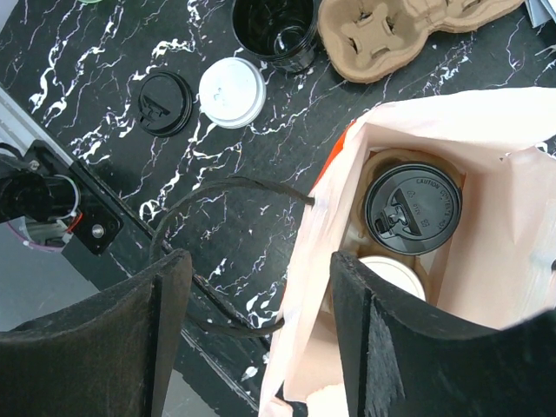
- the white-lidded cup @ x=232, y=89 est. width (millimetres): 87
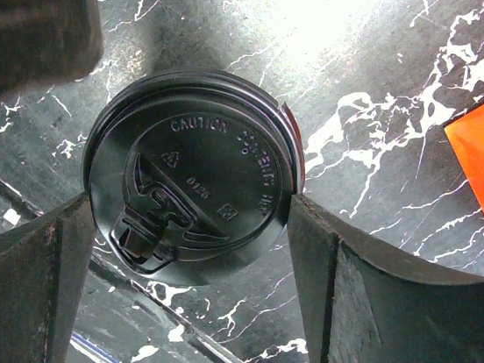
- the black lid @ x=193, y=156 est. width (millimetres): 84
